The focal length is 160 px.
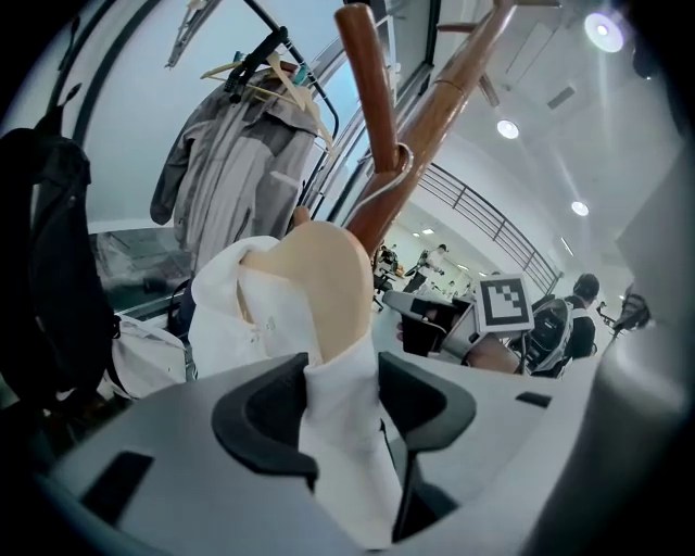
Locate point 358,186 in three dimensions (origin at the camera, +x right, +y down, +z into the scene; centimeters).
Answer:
(22.0, -161.3, 271.1)

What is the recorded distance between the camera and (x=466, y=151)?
3.333 m

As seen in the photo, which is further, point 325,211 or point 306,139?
point 325,211

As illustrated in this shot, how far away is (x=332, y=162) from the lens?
1.515 meters

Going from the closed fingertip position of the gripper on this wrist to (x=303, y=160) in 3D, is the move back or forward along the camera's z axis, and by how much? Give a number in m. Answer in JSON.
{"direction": "forward", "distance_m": 0.356}

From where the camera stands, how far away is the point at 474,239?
13.038 feet

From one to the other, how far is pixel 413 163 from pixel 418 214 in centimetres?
504.2

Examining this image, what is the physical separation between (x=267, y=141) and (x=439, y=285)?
16.412 feet

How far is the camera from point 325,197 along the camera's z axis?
183.7 cm

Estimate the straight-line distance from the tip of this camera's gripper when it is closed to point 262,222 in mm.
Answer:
550

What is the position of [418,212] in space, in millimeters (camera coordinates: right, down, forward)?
(2060, -1833, 4297)

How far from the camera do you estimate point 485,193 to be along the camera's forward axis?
3.548m

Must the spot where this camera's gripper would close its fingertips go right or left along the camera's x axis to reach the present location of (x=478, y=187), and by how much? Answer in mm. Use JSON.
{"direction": "right", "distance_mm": 3715}

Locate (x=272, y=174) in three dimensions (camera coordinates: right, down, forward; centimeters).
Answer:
(-23.3, -31.9, 43.8)

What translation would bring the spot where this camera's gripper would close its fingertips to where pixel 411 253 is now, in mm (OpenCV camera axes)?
(2023, -770, 4834)

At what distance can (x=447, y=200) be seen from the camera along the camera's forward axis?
388.9cm

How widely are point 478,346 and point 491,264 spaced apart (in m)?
5.897

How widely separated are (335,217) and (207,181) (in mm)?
2227

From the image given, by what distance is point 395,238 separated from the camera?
4.962 m

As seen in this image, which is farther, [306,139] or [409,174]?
[306,139]

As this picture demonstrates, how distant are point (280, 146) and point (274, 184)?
13.2cm

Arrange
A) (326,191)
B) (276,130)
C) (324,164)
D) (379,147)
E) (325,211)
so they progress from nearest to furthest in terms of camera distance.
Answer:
(379,147) → (276,130) → (324,164) → (326,191) → (325,211)

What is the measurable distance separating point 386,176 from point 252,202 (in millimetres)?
555

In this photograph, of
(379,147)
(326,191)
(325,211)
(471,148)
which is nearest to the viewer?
(379,147)

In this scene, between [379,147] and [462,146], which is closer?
[379,147]

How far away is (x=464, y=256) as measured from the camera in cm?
441.3

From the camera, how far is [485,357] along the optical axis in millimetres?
136
